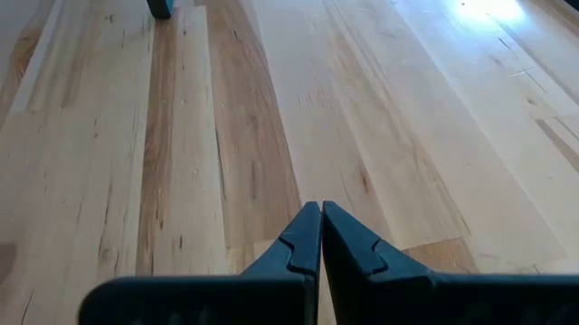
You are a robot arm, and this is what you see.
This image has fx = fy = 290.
Work out whether point [393, 148] or point [298, 246] is the more distant one.
A) point [393, 148]
B) point [298, 246]
A) point [393, 148]
Measure how far point [486, 61] and point [466, 199] are from each other.
A) 44 cm
B) 78 cm
C) 14 cm
D) 25 cm
C) 14 cm
Next, the distance between point [82, 27] and point [133, 260].
A) 7 cm
B) 22 cm
C) 12 cm
B) 22 cm
Check: point [19, 143] nearer than 38 cm to camera?
A) No
B) Yes
B) Yes
What's the spatial distance between point [393, 148] and point [19, 143]?
A) 36 cm
B) 87 cm
C) 56 cm
D) 23 cm
D) 23 cm
Who's closer to the camera, point [466, 199] or point [82, 27]?
A) point [82, 27]
B) point [466, 199]
B) point [466, 199]
Along the viewing direction, how far away is point [486, 61]?
A) 24 cm
B) 70 cm
C) 14 cm
D) 41 cm
A) 24 cm
Estimate how far from the lens point [133, 260] is.
A) 8 cm
B) 27 cm
C) 49 cm
D) 14 cm
D) 14 cm
